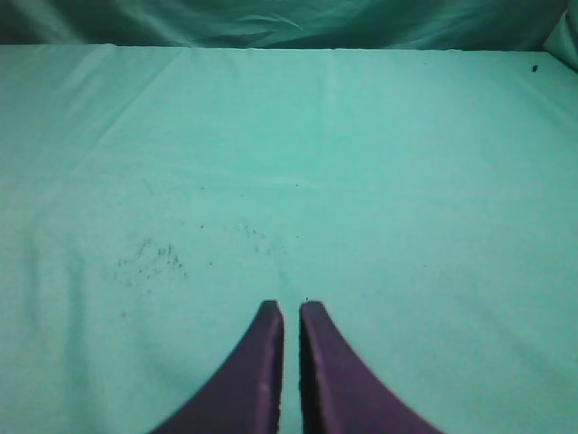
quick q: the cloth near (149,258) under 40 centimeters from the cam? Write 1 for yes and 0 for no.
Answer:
1
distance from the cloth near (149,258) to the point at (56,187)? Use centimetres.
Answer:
14.6 centimeters
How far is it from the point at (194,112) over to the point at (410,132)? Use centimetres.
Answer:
24.4 centimeters
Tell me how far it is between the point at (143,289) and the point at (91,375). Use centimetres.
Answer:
6.5 centimeters
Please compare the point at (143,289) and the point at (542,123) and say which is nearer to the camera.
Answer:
the point at (143,289)
